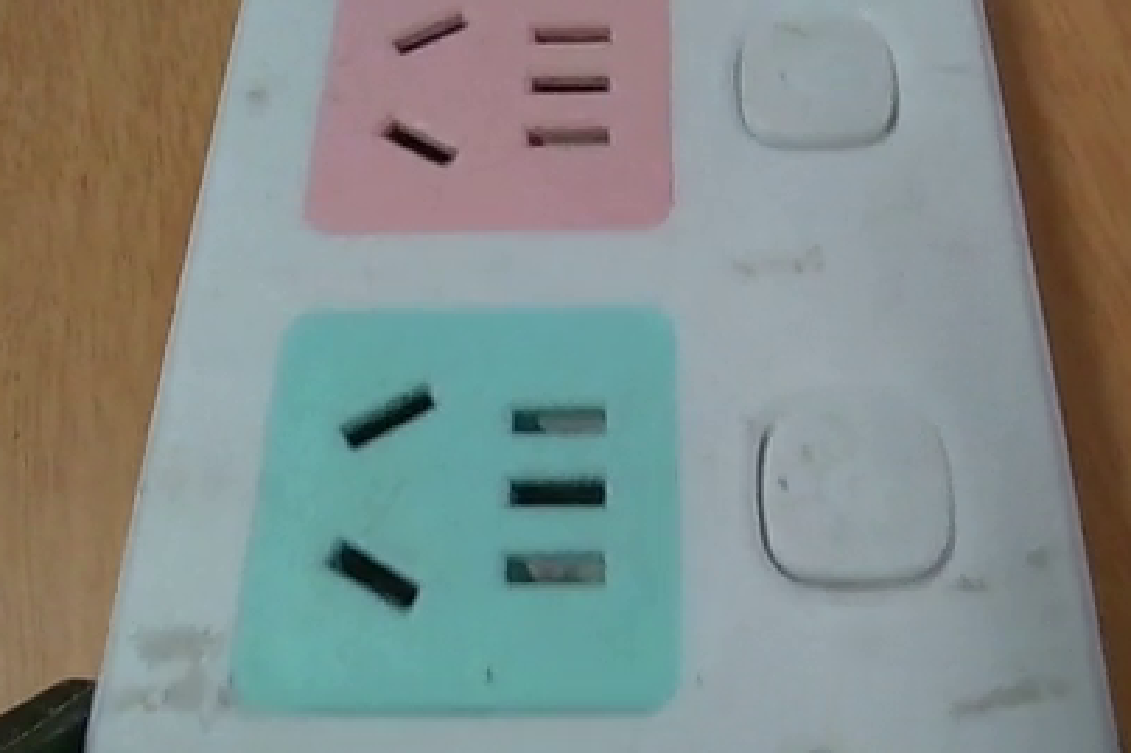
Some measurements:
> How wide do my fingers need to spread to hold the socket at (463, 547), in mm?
Roughly 34 millimeters
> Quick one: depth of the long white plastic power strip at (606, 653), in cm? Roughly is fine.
Roughly 8 centimeters
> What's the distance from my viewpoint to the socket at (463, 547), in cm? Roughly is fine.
Roughly 9 centimeters
